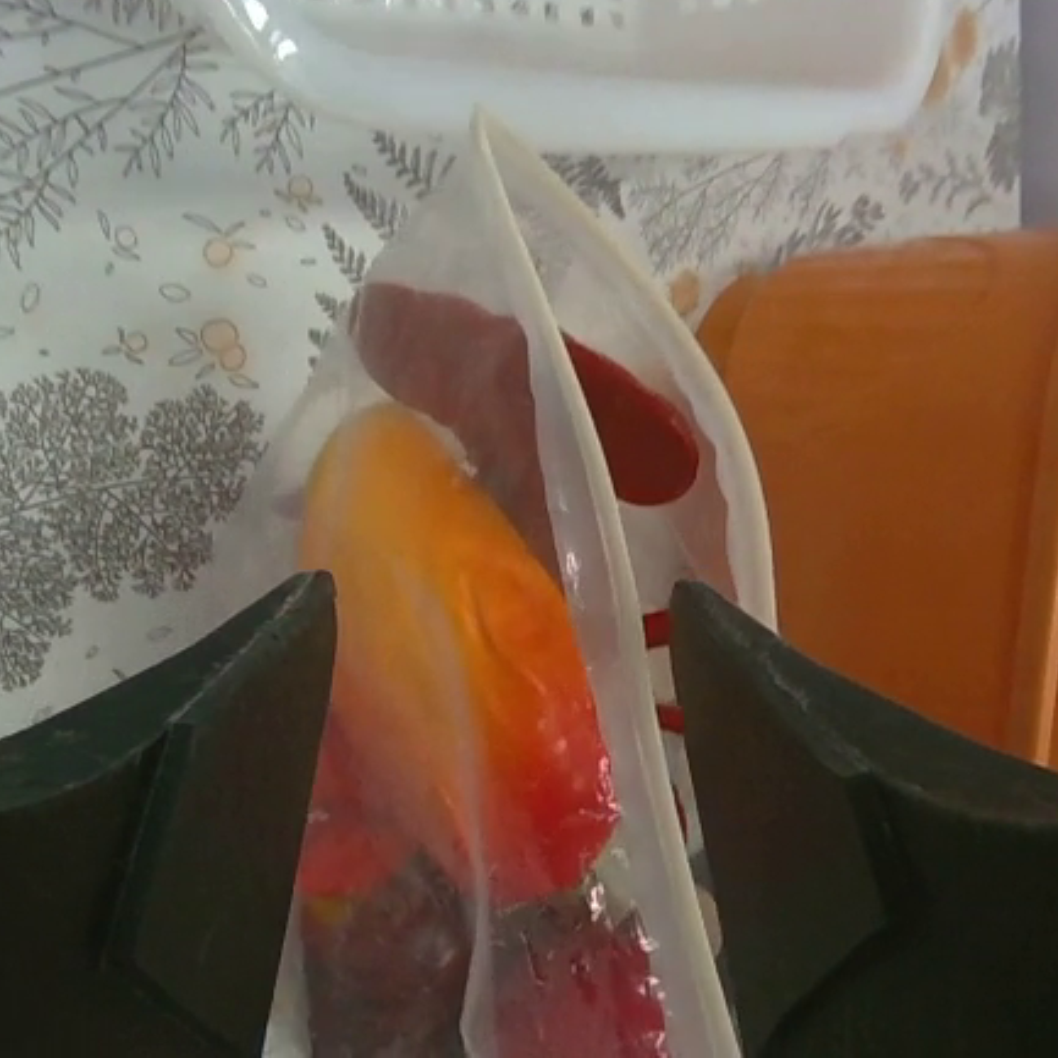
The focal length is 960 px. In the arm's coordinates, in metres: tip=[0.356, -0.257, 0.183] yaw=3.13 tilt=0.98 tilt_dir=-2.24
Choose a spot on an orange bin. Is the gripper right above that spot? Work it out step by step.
Orange bin: pixel (1029, 441)
Spot straight below the gripper: (116, 473)
Offset right in the picture ≈ 0.220 m
Offset up in the picture ≈ 0.007 m
Picture right, in the arm's axes = (cos(yaw), sin(yaw)) = (cos(3.13), sin(3.13)) = (-1.000, 0.012)
Picture up, in the arm's axes = (-sin(yaw), cos(yaw)) = (-0.012, -1.000)
Move = offset right · picture right + offset up · picture up = 0.220 · (-1.000, 0.012) + 0.007 · (-0.012, -1.000) = (-0.220, -0.004) m
Goal = tip + move = (0.356, -0.257) + (-0.220, -0.004) = (0.136, -0.261) m
Distance to move = √((-0.220)² + (-0.004)²) = 0.220 m
Lined up (within 0.02 m)? 0.220 ≥ 0.02, so no
